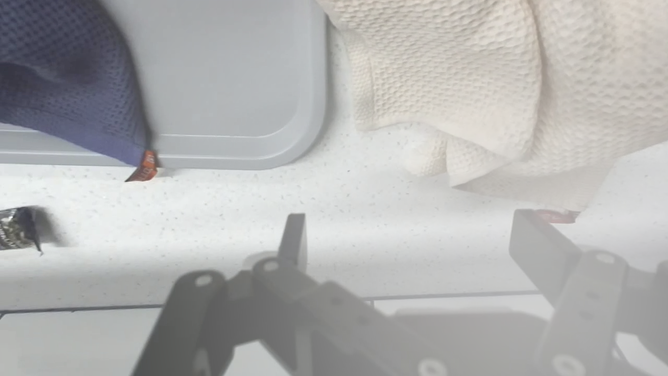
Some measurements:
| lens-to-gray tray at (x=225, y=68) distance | 259 millimetres |
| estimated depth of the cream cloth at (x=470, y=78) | 223 millimetres |
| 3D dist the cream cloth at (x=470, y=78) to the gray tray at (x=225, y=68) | 159 millimetres |
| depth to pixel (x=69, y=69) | 235 millimetres |
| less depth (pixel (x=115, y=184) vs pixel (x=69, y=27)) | pixel (x=69, y=27) |
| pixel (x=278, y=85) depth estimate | 265 millimetres |
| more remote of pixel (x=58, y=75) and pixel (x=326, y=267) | pixel (x=326, y=267) |
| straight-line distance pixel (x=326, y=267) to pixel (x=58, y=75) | 255 millimetres |
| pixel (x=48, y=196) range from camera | 329 millimetres |
